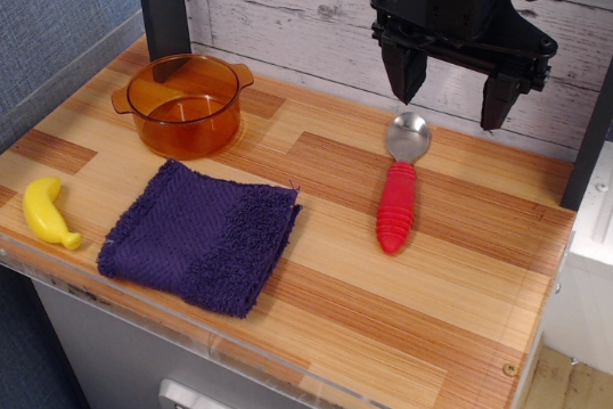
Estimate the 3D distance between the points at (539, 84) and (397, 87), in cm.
8.5
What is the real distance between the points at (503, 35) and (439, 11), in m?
0.036
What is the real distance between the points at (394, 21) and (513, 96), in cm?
7.7
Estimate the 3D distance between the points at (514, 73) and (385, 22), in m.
0.079
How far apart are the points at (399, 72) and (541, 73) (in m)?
0.080
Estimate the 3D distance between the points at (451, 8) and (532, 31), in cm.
4.5
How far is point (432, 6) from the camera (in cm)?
34.8
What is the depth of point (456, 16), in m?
0.345
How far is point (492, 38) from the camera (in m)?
0.354
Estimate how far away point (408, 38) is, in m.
0.387
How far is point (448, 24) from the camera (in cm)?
35.3
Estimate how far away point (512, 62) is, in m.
0.359
